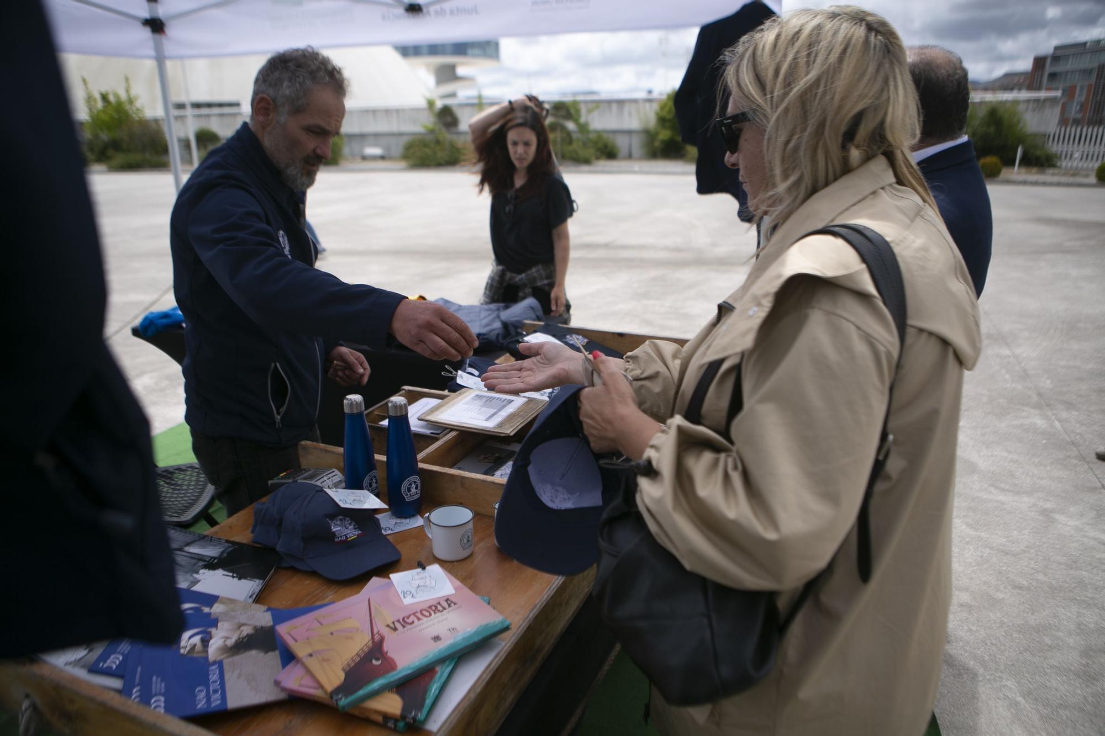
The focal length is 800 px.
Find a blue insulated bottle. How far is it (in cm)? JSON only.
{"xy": [402, 463], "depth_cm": 148.8}
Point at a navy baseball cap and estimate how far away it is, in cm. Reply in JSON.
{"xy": [554, 494], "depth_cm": 114.8}
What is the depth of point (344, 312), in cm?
146.9
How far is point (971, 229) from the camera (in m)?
1.788
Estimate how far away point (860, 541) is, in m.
0.901
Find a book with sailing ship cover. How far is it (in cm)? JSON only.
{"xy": [387, 639], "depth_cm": 114.5}
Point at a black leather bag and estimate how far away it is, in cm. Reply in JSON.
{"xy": [695, 605], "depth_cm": 91.4}
